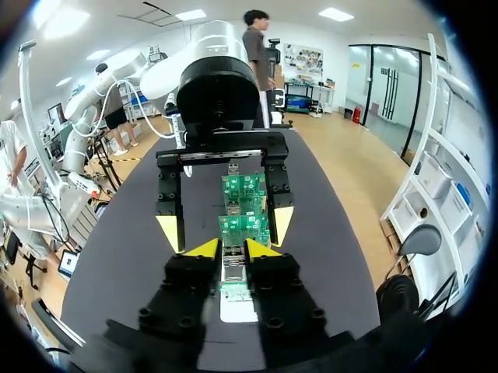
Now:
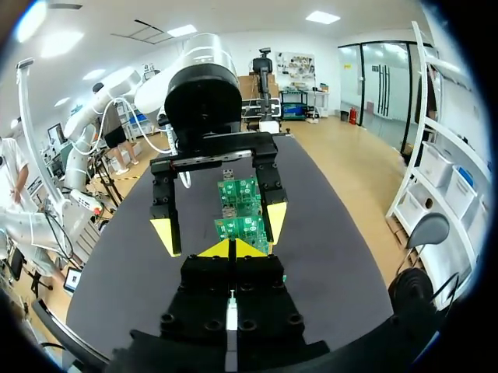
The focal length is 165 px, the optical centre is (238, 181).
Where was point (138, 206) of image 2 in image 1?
[138, 192]
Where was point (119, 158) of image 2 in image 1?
[118, 140]
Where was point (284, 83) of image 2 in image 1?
[290, 75]
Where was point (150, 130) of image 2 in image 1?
[151, 112]
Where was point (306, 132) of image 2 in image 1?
[308, 126]
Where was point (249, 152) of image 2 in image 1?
[259, 151]
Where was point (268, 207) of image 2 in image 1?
[276, 210]
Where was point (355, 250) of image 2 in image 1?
[349, 253]
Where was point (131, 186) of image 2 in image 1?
[129, 169]
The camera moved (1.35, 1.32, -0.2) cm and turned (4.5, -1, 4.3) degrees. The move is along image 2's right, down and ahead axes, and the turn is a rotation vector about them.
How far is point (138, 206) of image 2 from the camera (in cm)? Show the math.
Same point in image 1: (138, 192)
Lens distortion: too large to triangulate
Depth by eye ~ 44.9 cm
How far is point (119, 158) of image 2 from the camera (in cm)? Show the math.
Same point in image 1: (118, 140)
Lens distortion: too large to triangulate
Depth by eye ~ 224.1 cm
